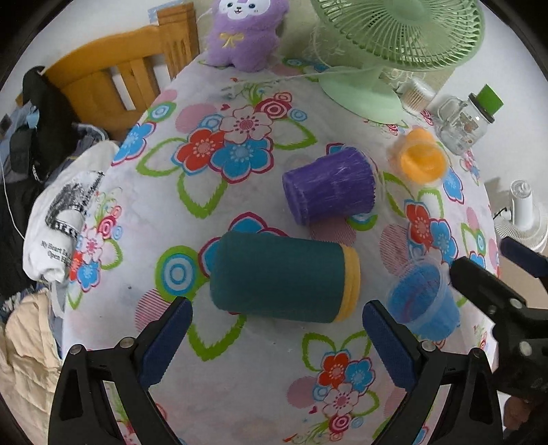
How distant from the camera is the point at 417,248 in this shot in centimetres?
22.3

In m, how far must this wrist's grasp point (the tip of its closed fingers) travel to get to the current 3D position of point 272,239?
0.04

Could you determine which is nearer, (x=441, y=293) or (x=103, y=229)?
(x=441, y=293)

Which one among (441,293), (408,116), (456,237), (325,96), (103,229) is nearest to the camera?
(441,293)

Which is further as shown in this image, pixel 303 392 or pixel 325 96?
pixel 325 96

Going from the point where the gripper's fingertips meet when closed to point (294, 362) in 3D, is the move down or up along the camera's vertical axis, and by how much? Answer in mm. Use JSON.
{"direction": "down", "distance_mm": 82}

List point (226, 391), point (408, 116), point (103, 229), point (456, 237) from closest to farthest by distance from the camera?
point (226, 391)
point (103, 229)
point (456, 237)
point (408, 116)

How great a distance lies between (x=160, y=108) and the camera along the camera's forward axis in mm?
247

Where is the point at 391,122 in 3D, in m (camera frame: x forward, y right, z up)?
(0.291, 0.206, 0.207)

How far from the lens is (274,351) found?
0.17 meters

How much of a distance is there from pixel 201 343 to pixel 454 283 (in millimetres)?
203

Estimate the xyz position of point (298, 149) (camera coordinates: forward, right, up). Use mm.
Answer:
(245, 28, 111)

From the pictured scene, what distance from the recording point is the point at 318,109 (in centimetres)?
27.6

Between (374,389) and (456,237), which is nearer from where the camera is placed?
(374,389)

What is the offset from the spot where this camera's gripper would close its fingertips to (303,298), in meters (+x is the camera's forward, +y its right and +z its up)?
(0.014, 0.020, -0.008)

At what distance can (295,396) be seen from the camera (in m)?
0.16

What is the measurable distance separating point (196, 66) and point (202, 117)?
0.19m

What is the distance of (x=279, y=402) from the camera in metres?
0.16

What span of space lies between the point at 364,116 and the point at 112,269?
416 millimetres

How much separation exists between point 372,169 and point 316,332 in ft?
0.52

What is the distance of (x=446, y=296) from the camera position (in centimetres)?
13.3

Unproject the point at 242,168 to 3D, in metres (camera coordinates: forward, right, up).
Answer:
(0.228, -0.038, 0.080)

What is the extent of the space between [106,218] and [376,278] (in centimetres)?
31.7

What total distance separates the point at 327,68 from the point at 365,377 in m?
0.53

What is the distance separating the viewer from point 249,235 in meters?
0.16

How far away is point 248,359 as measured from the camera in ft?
0.56

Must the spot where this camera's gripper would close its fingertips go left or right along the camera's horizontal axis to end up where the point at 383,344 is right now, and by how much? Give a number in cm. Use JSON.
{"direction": "right", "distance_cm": 5.3}
